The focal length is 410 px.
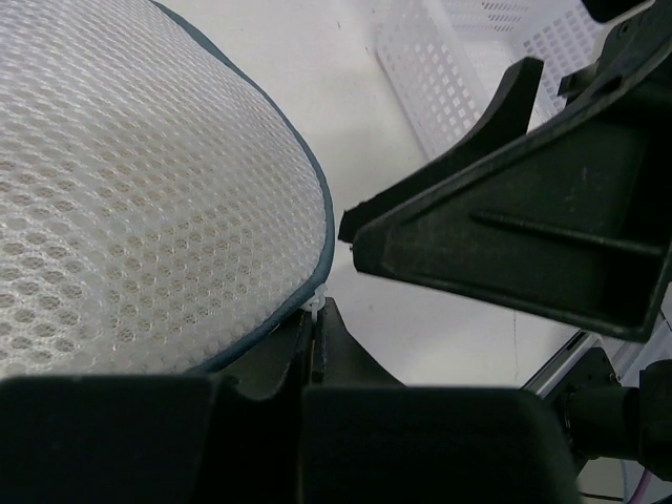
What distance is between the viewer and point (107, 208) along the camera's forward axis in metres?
0.090

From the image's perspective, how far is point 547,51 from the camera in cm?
54.7

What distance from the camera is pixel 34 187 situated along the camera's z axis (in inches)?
3.26

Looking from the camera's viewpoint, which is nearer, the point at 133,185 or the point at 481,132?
the point at 133,185

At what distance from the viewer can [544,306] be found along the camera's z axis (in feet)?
0.378

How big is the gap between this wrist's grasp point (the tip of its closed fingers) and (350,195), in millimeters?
216

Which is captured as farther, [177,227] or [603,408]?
[603,408]

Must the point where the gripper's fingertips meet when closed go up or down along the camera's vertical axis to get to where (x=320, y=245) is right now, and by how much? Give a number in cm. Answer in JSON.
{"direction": "up", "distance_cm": 2.1}

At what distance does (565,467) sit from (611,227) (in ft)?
0.351

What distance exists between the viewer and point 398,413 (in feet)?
0.104

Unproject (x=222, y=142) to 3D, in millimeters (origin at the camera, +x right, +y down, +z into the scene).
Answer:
(-32, -32, 116)

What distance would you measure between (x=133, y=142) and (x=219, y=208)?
0.026 m

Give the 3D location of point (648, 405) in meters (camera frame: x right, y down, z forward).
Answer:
(0.251, 0.121, 0.325)

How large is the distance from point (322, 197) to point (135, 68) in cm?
6.6

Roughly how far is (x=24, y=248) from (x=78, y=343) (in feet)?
0.071

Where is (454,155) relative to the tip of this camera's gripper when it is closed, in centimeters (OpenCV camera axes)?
(6.0, -6.2, 3.6)

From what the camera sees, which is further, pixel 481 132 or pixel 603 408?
pixel 603 408

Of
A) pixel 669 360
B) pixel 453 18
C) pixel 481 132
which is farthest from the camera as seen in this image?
pixel 453 18

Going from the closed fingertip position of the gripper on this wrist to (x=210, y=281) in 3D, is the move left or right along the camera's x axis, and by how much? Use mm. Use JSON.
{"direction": "left", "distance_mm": 24}

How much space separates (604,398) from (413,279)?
0.356 m

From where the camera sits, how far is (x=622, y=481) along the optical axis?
0.432 metres

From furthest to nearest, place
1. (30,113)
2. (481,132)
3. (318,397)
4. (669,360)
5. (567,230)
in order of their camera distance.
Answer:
1. (669,360)
2. (481,132)
3. (567,230)
4. (30,113)
5. (318,397)

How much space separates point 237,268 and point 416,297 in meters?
0.273

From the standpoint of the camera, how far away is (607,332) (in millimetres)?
109

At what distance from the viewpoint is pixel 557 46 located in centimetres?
53.9

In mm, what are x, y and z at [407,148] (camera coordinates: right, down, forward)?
(73, -105, 407)

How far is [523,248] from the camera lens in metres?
0.116
